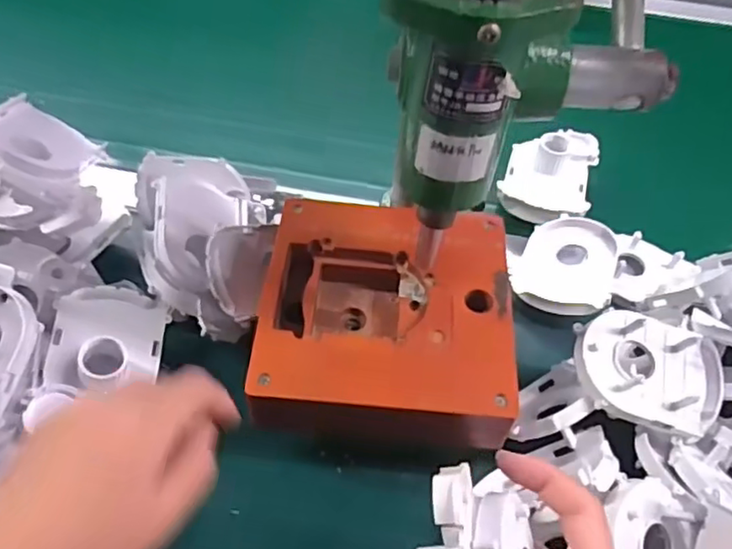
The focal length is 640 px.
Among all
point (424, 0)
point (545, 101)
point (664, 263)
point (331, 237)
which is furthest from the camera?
point (664, 263)

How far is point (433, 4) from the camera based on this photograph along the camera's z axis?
0.749ft

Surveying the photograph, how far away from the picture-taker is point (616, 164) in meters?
1.313

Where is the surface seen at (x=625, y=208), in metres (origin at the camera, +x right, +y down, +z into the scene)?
(0.535, -0.136, 1.317)

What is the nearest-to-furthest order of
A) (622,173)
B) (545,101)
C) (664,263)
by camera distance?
1. (545,101)
2. (664,263)
3. (622,173)

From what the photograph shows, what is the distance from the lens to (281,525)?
0.368 m

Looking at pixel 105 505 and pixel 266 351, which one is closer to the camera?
pixel 105 505

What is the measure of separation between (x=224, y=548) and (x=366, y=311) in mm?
165

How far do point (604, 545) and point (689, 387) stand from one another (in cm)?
16.3

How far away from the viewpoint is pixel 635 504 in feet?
1.063

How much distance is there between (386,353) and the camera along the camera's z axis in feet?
1.216

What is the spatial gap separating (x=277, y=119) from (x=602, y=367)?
1795mm

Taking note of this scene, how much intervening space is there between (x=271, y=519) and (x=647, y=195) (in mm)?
1139

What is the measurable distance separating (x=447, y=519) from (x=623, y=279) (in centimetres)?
31.5

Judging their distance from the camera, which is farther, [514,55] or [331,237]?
[331,237]

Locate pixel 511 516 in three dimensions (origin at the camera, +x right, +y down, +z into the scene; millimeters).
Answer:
(57, 95, 251)

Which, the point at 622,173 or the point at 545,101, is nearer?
the point at 545,101

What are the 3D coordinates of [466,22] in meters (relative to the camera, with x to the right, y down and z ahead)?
(0.036, -0.090, 0.229)

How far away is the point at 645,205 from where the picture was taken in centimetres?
128.3

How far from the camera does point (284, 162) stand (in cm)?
207.3

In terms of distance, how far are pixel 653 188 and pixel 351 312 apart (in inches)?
40.88

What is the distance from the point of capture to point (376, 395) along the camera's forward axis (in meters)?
0.363

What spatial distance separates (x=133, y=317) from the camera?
1.363 ft
